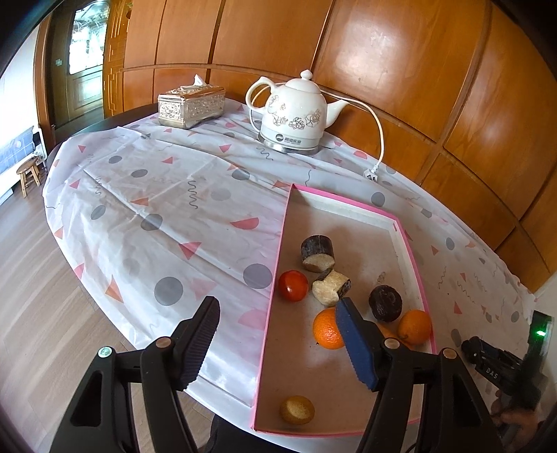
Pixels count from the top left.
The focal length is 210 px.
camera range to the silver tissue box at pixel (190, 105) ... 413 mm
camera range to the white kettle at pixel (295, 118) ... 386 mm
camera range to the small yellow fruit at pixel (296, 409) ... 120 mm
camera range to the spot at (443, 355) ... 58 mm
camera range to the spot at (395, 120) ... 413 mm
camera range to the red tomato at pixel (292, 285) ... 195 mm
